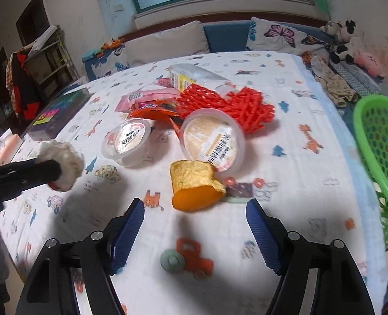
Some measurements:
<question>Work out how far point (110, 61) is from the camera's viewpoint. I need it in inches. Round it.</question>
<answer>44 in</answer>
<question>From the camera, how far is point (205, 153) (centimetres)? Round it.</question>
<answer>17 cm</answer>
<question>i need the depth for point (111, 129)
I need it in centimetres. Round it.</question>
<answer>28 cm</answer>
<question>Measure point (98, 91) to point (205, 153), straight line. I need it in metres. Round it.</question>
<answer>0.48 m</answer>
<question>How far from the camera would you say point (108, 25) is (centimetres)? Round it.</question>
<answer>111 cm</answer>
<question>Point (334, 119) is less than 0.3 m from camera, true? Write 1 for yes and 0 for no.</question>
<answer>1</answer>
